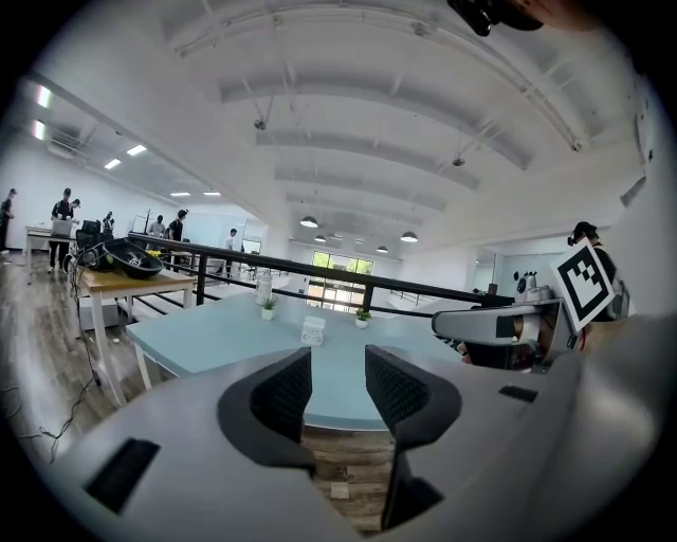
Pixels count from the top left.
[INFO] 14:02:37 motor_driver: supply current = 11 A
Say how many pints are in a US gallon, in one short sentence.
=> There are 8 US pints in a US gallon.
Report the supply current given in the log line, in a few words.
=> 11 A
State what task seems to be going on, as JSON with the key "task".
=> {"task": "using grippers to handle items on a tabletop"}
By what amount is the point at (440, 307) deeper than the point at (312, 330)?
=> The distance from the camera to the point at (440, 307) minus the distance to the point at (312, 330) comes out to 2.1 m.
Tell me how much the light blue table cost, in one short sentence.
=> The photo can't tell me what the table cost.
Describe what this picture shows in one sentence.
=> A fisheye view past two dark gripper fingers shows a light blue table with small potted plants and a white object on it, in a large white room with a curved ceiling and several people in the background.
